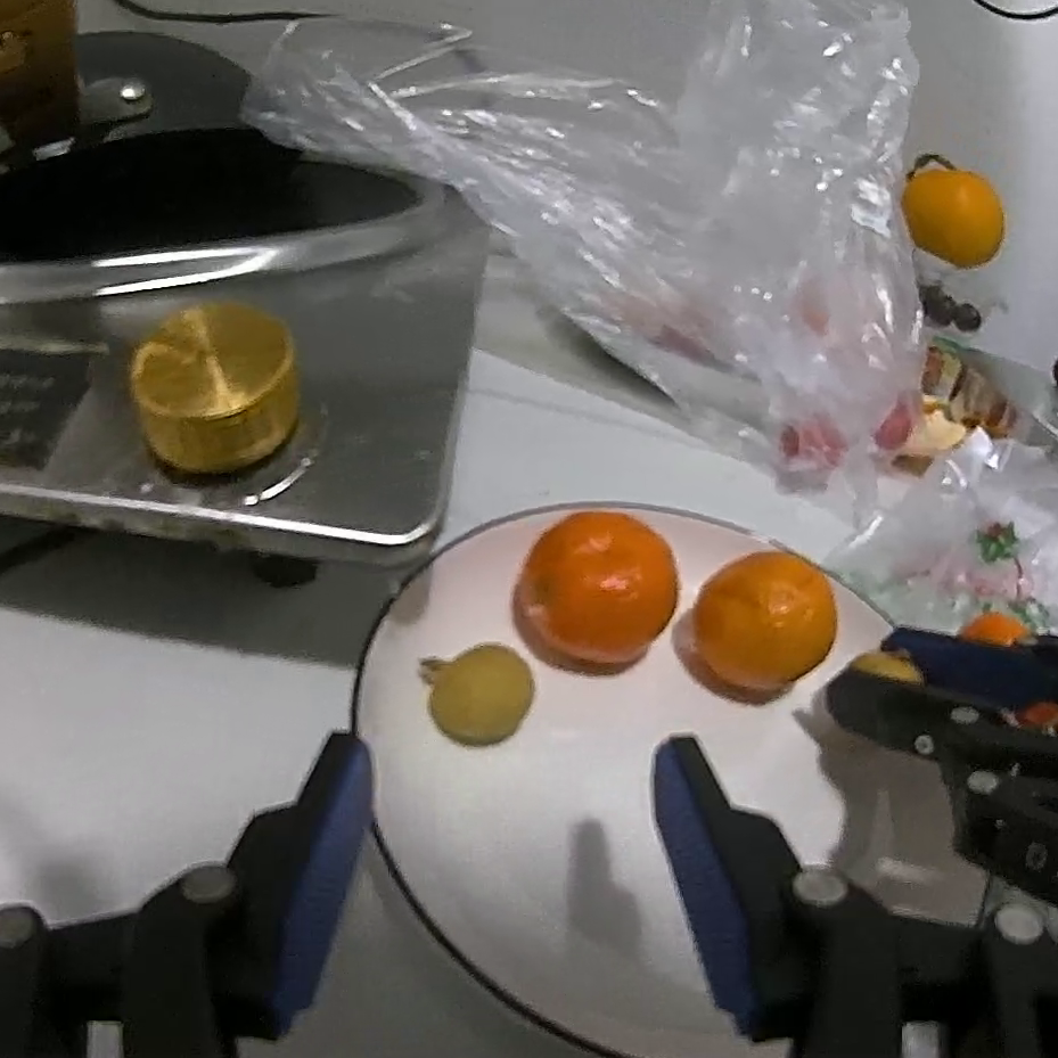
**Estimate the orange @ (596, 585)'s real width, not how big it looks in the image.**
about 4.4 cm

**depth check: the printed plastic bag @ (722, 236) vs the orange @ (596, 585), which is farther**
the printed plastic bag

**Work out how far the white plate is from the camera's viewpoint.**
about 15.8 cm

